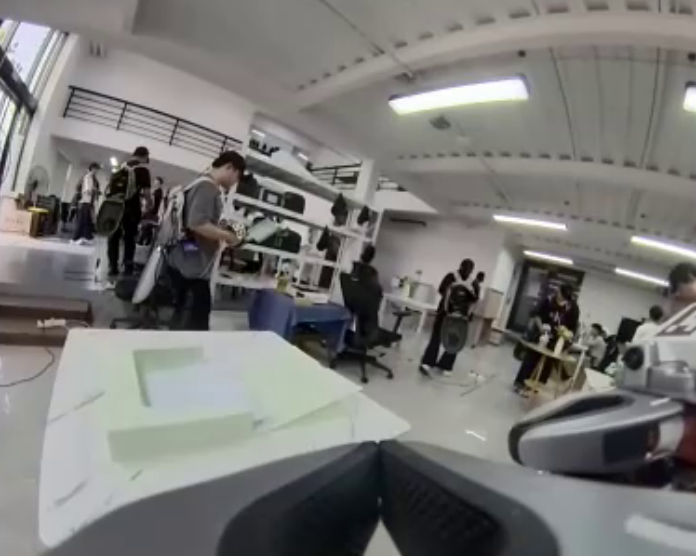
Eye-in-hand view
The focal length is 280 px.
Input: Let me check the distance from the paper near x=201, y=387 to pixel x=415, y=125. Use meters. Digits only.
Output: 3.54
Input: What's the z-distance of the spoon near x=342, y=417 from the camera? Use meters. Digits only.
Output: Spoon not found
Input: Estimate the camera's range to pixel x=280, y=92. Use meters. Digits only.
Output: 2.97
Input: In this picture, how far from the camera is pixel x=421, y=233? Use meters. Digits only.
Output: 5.79
Input: Compute the depth of the box near x=181, y=432 in camera coordinates. Use meters. Digits only.
Output: 0.36
